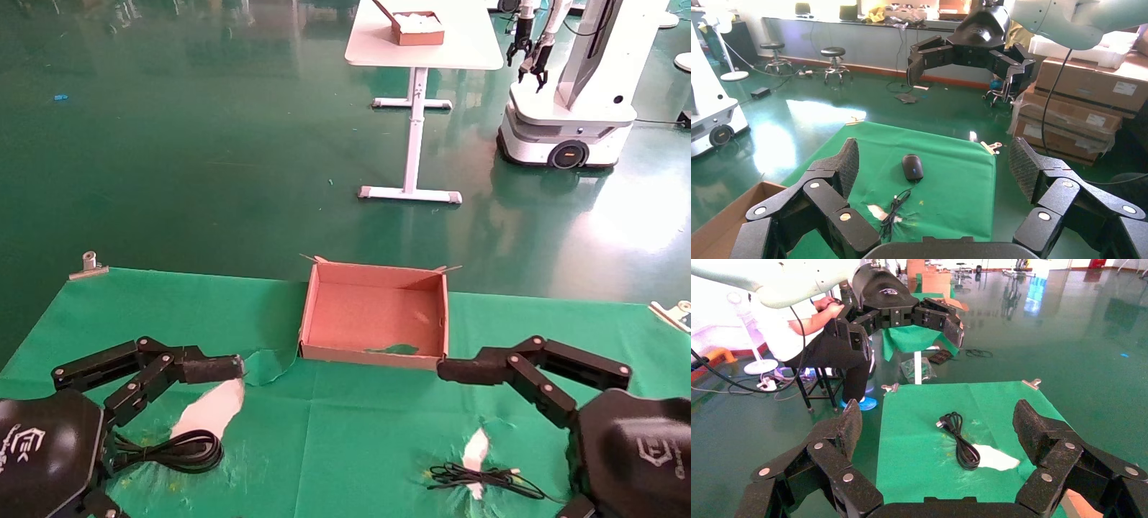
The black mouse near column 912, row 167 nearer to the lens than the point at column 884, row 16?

Yep

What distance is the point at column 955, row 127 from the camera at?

7.3 feet

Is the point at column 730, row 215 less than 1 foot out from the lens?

Nope

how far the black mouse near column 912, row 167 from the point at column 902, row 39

8.8 feet

